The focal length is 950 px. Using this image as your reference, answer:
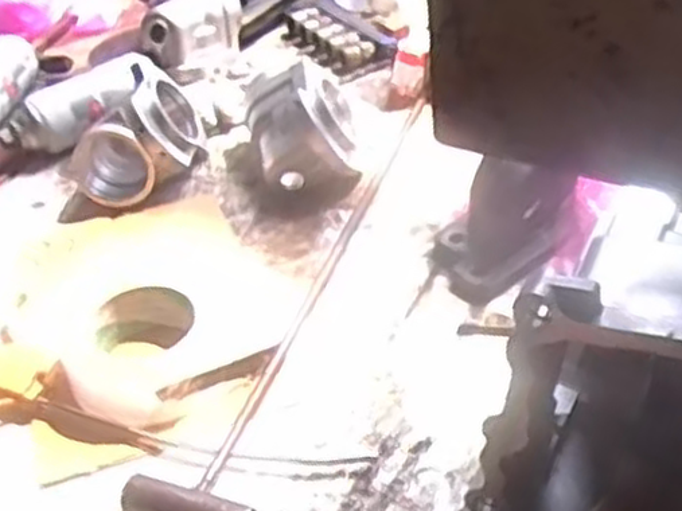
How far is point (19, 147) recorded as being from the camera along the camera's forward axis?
0.913 meters

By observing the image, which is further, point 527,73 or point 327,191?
point 327,191

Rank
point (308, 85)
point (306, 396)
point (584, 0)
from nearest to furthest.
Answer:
point (584, 0) < point (306, 396) < point (308, 85)

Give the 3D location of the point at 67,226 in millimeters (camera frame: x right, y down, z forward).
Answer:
(-245, -26, 854)

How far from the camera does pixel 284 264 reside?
78.4 cm

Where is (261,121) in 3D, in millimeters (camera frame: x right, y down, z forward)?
(-72, -121, 863)

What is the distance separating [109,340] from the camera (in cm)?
70.2

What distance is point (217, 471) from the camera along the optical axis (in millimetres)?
611

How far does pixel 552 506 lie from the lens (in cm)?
48.6

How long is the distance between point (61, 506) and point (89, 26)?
721mm

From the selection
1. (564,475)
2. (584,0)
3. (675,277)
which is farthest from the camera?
(564,475)

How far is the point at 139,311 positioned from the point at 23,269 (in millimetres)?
141

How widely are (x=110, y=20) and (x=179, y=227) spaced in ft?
1.598

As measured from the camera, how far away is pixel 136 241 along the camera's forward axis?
80.4 centimetres

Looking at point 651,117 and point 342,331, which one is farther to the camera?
point 342,331

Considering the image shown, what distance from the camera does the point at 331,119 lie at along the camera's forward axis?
2.769 feet

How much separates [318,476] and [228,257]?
0.229 m

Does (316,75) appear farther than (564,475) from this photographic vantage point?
Yes

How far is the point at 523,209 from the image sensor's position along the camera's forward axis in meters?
0.735

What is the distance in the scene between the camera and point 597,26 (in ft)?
0.821

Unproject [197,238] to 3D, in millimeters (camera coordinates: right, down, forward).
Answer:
(-121, -14, 800)

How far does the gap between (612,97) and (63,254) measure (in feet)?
2.084

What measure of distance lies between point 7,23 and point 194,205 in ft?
1.449
